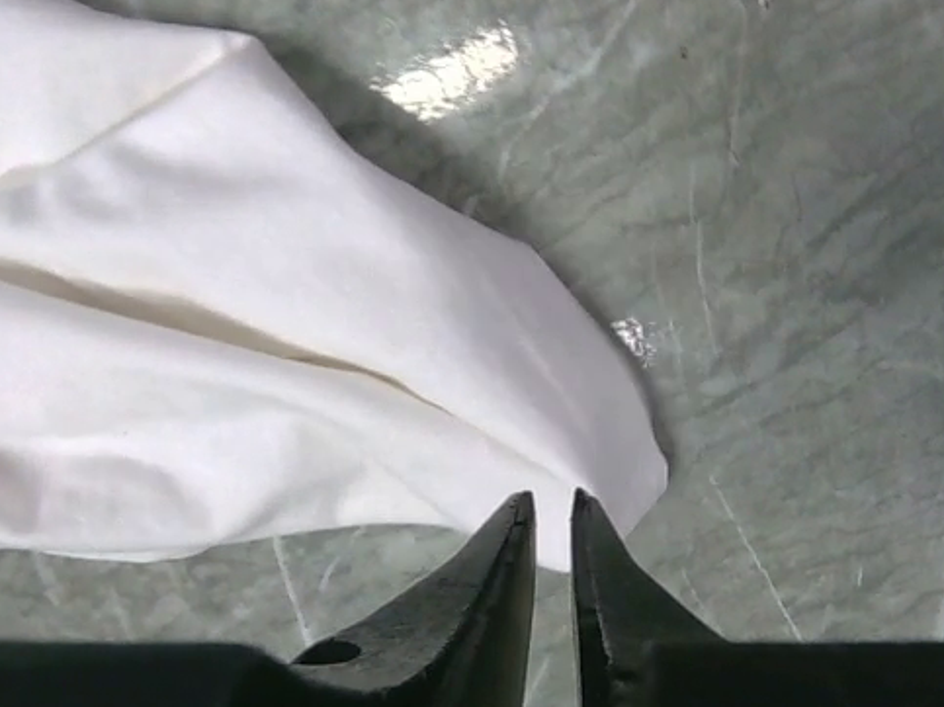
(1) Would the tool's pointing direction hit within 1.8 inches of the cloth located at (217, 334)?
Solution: Nope
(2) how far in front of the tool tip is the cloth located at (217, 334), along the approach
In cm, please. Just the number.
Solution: 6
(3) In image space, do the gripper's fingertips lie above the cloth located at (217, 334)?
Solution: Nope
